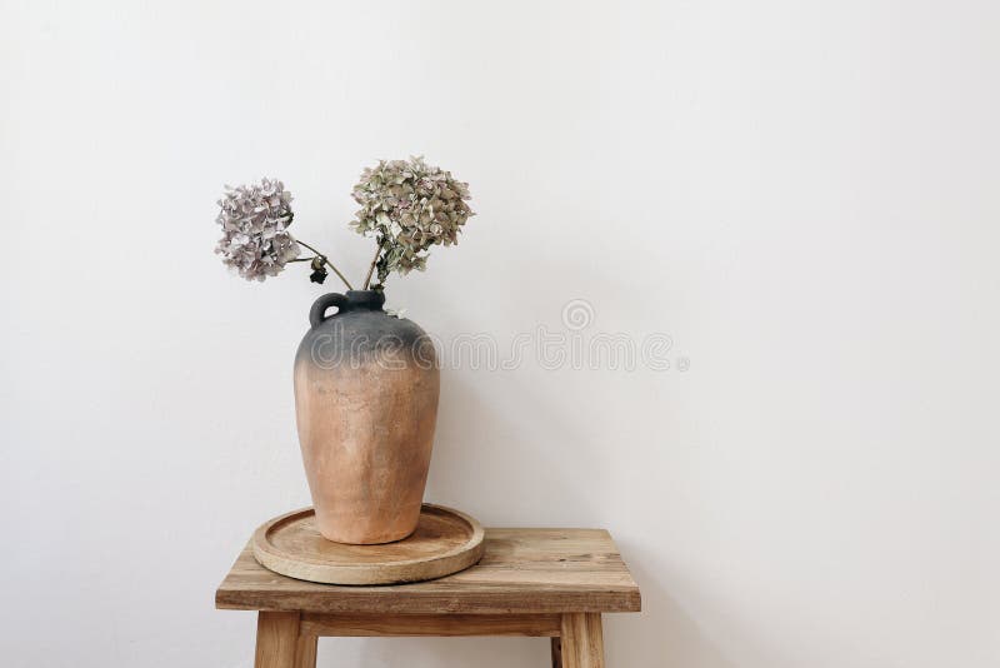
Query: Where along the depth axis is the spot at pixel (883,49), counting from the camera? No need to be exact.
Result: ~1.4 m
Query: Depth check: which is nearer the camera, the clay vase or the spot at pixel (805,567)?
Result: The clay vase
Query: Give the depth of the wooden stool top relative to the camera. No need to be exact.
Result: ~1.1 m
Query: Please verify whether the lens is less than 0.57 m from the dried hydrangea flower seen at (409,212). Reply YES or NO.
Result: NO
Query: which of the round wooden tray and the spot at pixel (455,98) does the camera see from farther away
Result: The spot at pixel (455,98)
